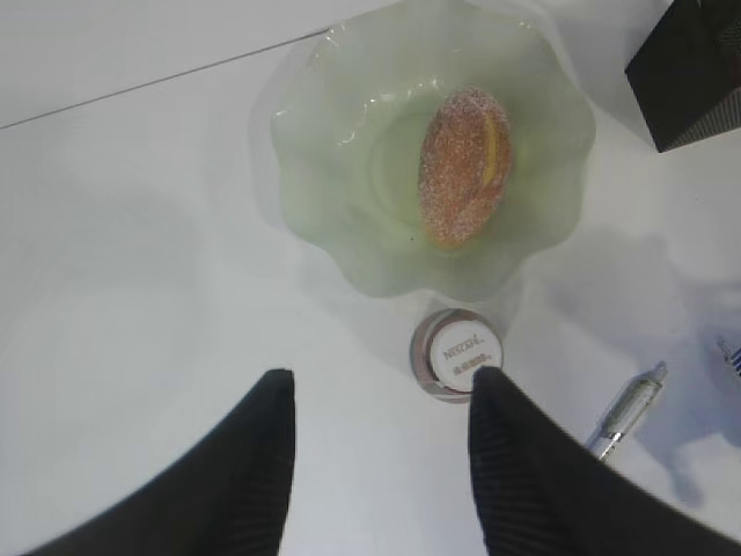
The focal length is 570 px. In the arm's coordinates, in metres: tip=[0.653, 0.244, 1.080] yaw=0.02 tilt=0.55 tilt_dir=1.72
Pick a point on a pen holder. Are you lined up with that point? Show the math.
Pen holder: pixel (683, 74)
Spot straight below the gripper: (408, 375)
Gap right in the picture ≈ 0.177 m
Gap up in the picture ≈ 0.193 m
Picture right, in the arm's axes = (cos(yaw), sin(yaw)) = (cos(0.02), sin(0.02)) = (1.000, 0.020)
Picture up, in the arm's axes = (-sin(yaw), cos(yaw)) = (-0.020, 1.000)
Move = gap right × picture right + gap up × picture up = 0.177 × (1.000, 0.020) + 0.193 × (-0.020, 1.000) = (0.173, 0.197) m
New position = tip + move = (0.653, 0.244) + (0.173, 0.197) = (0.826, 0.441) m
Length of the move = √(0.173² + 0.197²) = 0.262 m
Lined up (within 0.02 m)? 0.262 ≥ 0.02, so no
